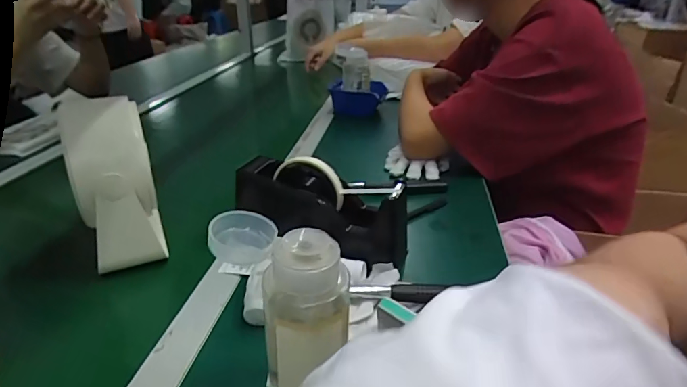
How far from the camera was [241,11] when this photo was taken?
1518mm

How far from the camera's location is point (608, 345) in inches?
4.34

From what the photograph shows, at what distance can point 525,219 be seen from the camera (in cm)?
72.9

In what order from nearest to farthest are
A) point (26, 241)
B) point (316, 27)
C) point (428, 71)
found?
point (26, 241) < point (428, 71) < point (316, 27)

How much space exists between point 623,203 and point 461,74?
1.258ft

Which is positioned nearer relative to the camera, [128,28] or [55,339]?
[55,339]

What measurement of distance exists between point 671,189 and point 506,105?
105.8 centimetres

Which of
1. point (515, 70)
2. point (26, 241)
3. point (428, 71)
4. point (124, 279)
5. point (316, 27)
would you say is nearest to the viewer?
point (26, 241)

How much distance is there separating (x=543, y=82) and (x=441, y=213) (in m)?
0.25

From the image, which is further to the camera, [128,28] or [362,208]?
[128,28]

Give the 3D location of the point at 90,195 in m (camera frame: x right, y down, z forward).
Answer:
(-0.253, 0.002, 0.443)

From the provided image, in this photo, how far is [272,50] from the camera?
157.9 centimetres

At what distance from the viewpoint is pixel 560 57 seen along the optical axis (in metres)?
0.64

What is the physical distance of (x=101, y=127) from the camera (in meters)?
0.44

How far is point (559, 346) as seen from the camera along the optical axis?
0.11 meters

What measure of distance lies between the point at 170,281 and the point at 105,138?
18.0cm

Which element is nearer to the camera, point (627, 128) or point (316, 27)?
point (627, 128)

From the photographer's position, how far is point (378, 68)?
1.02m

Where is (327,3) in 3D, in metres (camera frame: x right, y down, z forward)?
(-0.048, -0.570, 1.324)

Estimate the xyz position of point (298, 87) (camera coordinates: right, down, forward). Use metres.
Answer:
(-0.153, -0.360, 1.505)

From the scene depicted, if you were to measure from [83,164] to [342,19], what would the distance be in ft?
3.72

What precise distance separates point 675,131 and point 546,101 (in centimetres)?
100.4

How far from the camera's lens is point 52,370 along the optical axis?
0.47m
